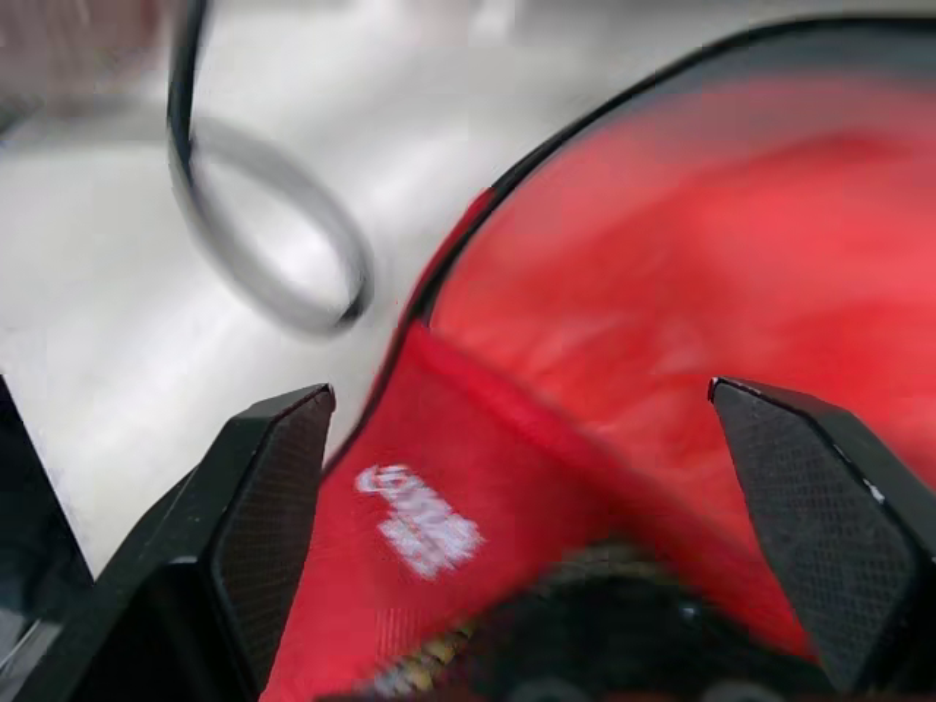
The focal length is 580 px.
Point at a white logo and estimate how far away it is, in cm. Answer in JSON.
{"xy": [417, 519], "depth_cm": 14.6}
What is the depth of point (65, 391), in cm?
27.5
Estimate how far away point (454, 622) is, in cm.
13.2
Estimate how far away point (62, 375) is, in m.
0.281
